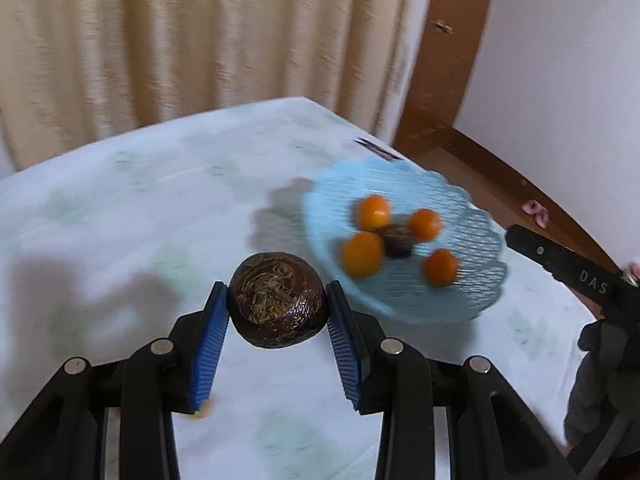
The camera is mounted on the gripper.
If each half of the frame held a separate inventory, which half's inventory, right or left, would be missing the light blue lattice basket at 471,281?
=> left
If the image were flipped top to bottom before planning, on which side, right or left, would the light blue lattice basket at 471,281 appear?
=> right
